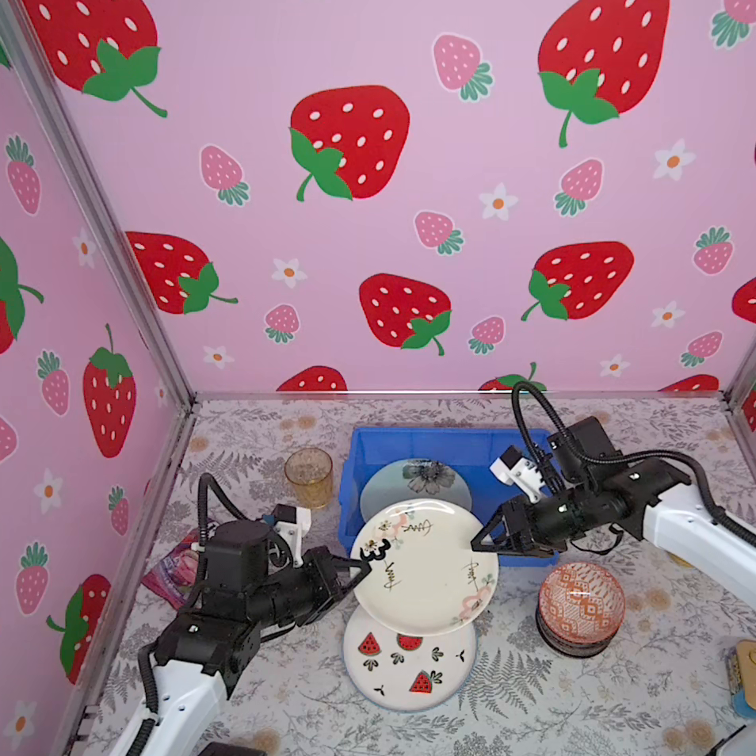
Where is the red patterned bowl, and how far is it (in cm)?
(581, 603), 86.1 cm
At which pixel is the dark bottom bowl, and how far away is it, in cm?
(577, 650), 80.9 cm
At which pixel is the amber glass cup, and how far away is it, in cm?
(311, 479), 97.7 cm
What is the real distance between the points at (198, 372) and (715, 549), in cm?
105.5
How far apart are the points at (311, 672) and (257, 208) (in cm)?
75.1
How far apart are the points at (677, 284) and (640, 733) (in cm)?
77.9
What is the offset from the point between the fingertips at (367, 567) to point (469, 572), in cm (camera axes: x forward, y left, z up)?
0.1, -13.8, -0.7
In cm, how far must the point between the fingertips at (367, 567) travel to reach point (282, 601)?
14.6
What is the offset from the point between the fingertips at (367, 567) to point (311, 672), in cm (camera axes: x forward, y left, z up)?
9.4, 9.6, -17.7
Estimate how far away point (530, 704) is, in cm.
84.4
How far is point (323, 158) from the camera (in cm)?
89.8
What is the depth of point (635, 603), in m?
0.944
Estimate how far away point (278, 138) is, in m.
0.878
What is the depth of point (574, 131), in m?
0.864
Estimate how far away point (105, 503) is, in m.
0.994
